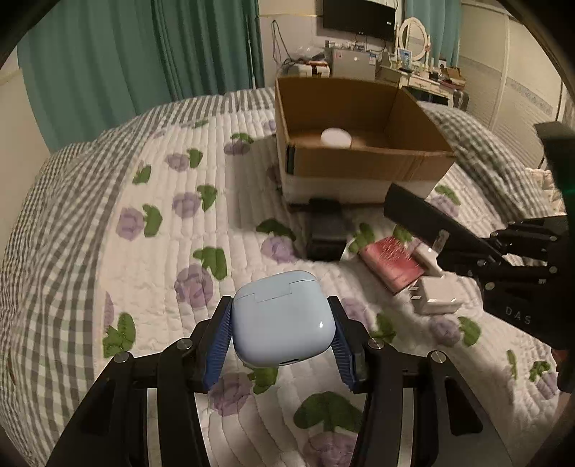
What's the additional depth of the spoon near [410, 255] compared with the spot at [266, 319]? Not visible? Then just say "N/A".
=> N/A
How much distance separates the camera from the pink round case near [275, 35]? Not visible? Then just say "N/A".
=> N/A
Determine whether the bed near [151, 272] or the spot at [104, 281] is closer to the camera. Not visible? Then just say "N/A".
=> The spot at [104, 281]
